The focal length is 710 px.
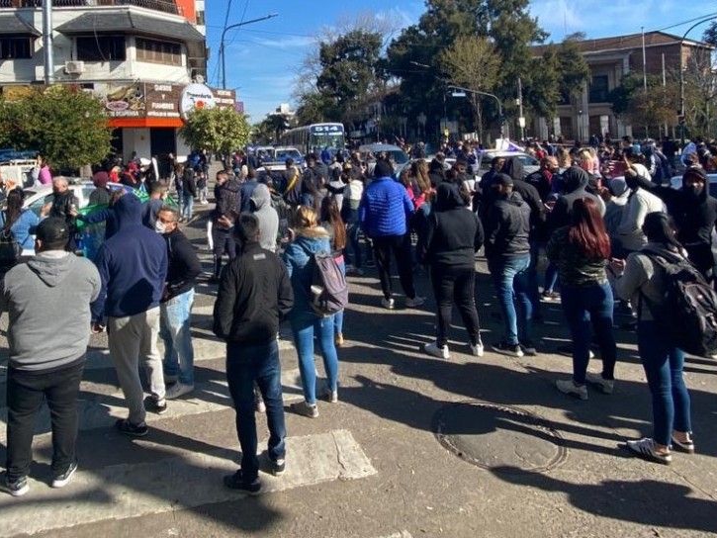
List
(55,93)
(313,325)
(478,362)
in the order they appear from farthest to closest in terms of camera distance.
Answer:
(55,93)
(478,362)
(313,325)

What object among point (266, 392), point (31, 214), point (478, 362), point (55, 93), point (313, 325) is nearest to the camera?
point (266, 392)

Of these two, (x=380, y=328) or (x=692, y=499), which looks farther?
(x=380, y=328)

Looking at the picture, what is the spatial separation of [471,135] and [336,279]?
45582mm

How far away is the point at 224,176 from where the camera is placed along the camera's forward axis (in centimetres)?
1159

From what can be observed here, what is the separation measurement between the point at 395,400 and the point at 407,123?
181ft

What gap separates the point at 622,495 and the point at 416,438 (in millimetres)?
1346

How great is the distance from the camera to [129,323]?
16.0 ft

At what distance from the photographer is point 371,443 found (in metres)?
4.97

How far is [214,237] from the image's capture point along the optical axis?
415 inches

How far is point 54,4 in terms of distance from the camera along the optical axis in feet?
105

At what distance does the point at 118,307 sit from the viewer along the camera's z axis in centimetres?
484

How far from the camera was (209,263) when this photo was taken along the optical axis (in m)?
12.0

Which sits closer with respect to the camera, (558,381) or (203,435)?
(203,435)

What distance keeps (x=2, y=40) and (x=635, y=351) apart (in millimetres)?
32192

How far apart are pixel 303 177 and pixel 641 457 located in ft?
27.3

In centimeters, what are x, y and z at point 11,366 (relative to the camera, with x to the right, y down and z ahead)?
(-202, 57, 394)

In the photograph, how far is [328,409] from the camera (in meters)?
5.57

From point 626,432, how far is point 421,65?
51.5 meters

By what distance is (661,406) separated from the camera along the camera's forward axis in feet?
15.4

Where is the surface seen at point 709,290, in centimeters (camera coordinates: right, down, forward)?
(211, 13, 459)

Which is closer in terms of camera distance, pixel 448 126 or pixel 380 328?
pixel 380 328

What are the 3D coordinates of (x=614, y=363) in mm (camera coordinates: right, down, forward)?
(2054, 766, 6040)
